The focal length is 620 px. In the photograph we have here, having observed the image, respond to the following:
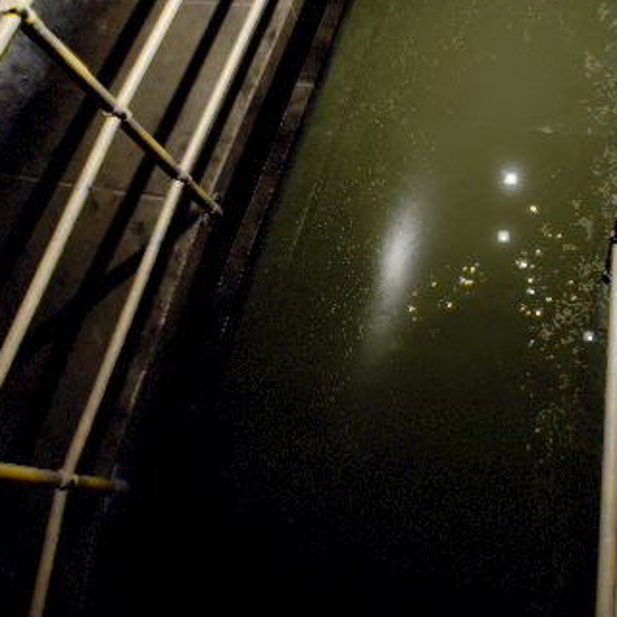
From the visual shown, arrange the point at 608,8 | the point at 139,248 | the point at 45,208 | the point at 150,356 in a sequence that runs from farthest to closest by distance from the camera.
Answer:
the point at 608,8
the point at 45,208
the point at 139,248
the point at 150,356

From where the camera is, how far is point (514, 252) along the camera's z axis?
3353 mm

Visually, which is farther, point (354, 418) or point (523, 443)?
point (354, 418)

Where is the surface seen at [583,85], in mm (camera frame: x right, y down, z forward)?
(1720, -1394, 3535)

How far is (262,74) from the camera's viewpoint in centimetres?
308

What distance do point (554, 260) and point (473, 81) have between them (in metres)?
1.37

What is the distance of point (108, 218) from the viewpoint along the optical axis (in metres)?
3.07

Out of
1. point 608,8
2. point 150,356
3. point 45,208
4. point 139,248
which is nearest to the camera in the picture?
point 150,356

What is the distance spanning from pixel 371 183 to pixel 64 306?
1886mm

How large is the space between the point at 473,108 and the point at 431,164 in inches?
19.0

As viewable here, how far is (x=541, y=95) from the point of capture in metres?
3.61

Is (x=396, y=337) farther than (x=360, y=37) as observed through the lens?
No

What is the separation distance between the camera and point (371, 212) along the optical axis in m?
3.74

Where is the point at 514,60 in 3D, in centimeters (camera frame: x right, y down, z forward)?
(136, -164, 375)

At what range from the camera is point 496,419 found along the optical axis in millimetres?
3116

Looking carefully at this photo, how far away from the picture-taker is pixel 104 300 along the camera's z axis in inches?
114

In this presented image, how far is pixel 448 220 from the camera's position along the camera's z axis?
3.55 m

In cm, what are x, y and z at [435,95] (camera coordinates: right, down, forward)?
(84, -142, 386)

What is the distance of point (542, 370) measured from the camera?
10.2 ft

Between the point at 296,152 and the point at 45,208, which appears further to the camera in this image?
the point at 296,152

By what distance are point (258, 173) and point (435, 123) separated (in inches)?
46.5

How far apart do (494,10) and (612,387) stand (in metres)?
3.16

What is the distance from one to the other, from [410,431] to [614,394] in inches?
60.2
